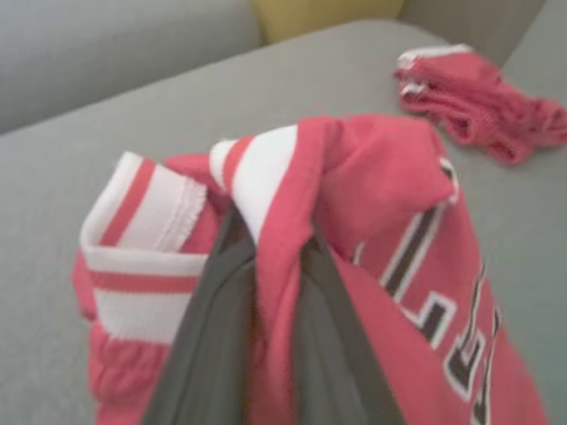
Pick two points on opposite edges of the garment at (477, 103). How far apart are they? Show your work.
Physical span ≈ 17.0 cm
Endpoints: (401, 55), (545, 146)
Apparent span = √((545 - 401)² + (146 - 55)²) = 170 px
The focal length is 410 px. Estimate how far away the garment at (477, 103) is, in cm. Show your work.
Distance = focal length × physical span / apparent span = 410 × 17.0 / 170 = 41.0 cm
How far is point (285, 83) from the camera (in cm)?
43.0
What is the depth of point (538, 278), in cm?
31.4
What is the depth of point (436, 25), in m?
0.818
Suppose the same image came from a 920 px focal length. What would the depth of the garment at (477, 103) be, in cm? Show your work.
Distance = focal length × physical span / apparent span = 920 × 17.0 / 170 = 92.0 cm
